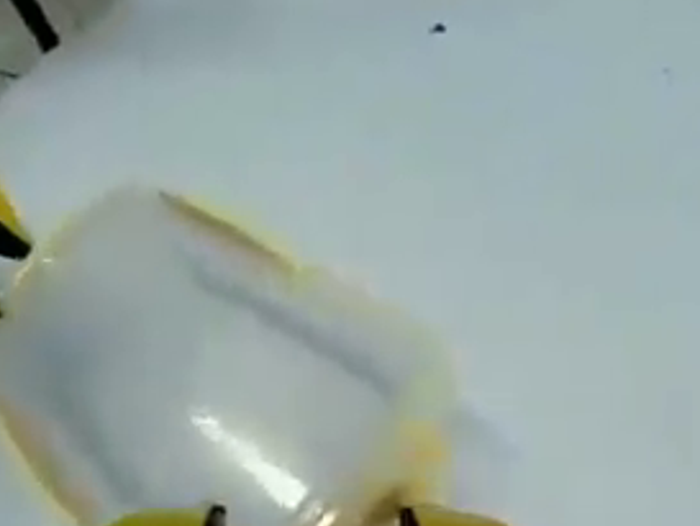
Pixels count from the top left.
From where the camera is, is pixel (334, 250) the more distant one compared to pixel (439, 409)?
yes
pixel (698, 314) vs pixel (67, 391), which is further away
pixel (67, 391)
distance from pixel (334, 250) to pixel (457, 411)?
10.2 centimeters
